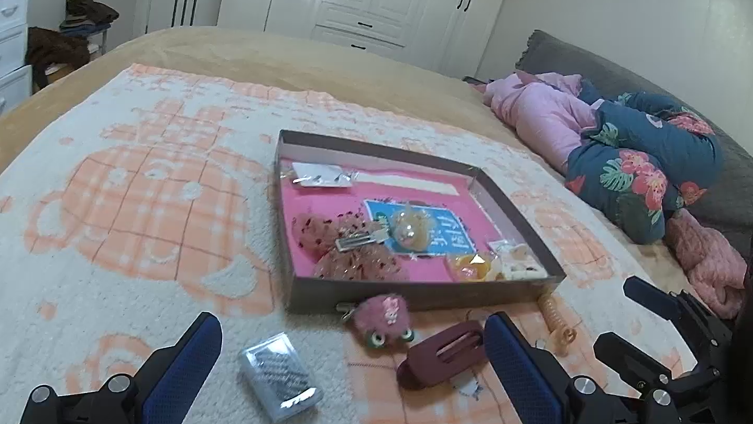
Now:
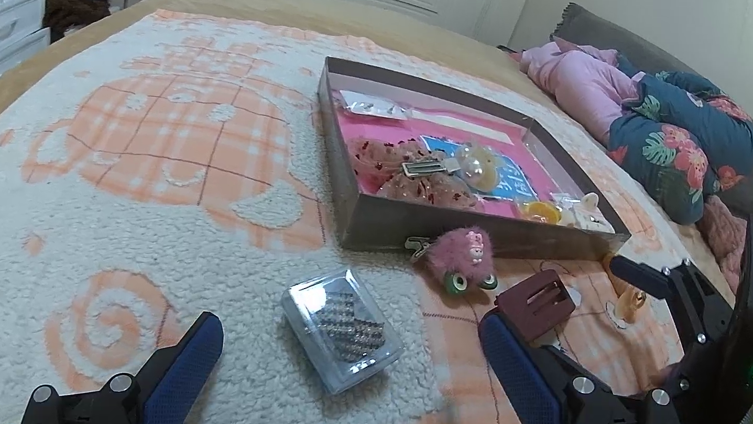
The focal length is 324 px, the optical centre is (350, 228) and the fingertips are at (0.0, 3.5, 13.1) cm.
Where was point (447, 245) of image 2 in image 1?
[367, 310]
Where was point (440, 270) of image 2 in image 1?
[362, 329]
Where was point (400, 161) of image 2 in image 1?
[335, 237]
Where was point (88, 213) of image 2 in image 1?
[90, 286]
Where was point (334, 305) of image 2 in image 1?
[272, 361]
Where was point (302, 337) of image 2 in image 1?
[253, 383]
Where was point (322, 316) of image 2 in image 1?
[265, 369]
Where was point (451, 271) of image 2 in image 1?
[371, 330]
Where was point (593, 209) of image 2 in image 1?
[524, 257]
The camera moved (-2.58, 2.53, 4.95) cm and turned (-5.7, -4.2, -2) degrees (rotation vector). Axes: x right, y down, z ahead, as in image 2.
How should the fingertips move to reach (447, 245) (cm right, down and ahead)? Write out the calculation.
Match in image 1: (367, 310)
Lens distortion: small
With the camera's turn undone = (367, 310) rotated by (5.7, 4.2, 2) degrees = (388, 278)
Parallax in x = 388 - 447 = -59 px
Pixels from centre = 388 - 350 = 38 px
Depth = (focal length * move right - pixels from centre * move ahead) / parallax = (324 * (-2.58) - 38 * 4.95) / (-59) = (-835.92 - 188.1) / (-59) = -1024.02 / (-59) = 17.4 cm
Right of the camera: about 5.4 cm
Down from the camera: about 0.9 cm
Offset = (right, down, depth) - fingertips = (5.4, 0.9, 17.4) - (0.0, 3.5, 13.1) = (5.4, -2.6, 4.3) cm
Is that point where the fingertips would close? no
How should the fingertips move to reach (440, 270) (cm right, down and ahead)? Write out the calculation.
Match in image 1: (362, 329)
Lens distortion: small
With the camera's turn undone = (362, 329) rotated by (5.7, 4.2, 2) degrees = (382, 296)
Parallax in x = 382 - 440 = -58 px
Pixels from centre = 382 - 350 = 32 px
Depth = (focal length * move right - pixels from centre * move ahead) / parallax = (324 * (-2.58) - 32 * 4.95) / (-58) = (-835.92 - 158.4) / (-58) = -994.32 / (-58) = 17.1 cm
Right of the camera: about 4.9 cm
Down from the camera: about 2.3 cm
Offset = (right, down, depth) - fingertips = (4.9, 2.3, 17.1) - (0.0, 3.5, 13.1) = (4.9, -1.2, 4.0) cm
Is that point where the fingertips would close? no
